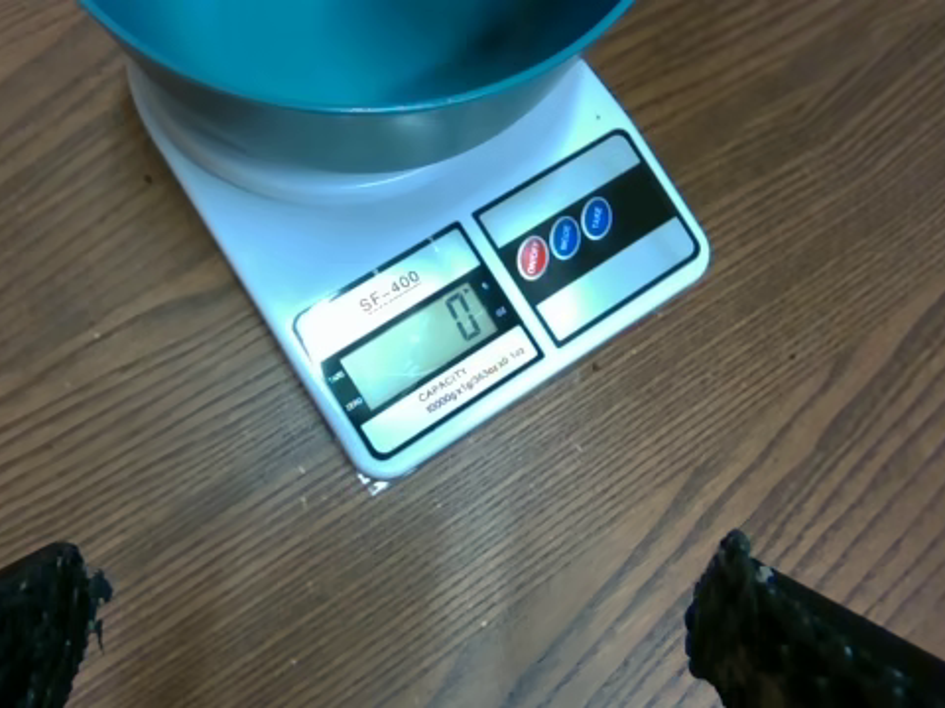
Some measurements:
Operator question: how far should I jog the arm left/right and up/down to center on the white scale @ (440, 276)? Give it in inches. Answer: 0.5 in to the right; 0.0 in up
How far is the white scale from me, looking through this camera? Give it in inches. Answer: 8.6 in
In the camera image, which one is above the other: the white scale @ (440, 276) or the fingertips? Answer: the white scale @ (440, 276)
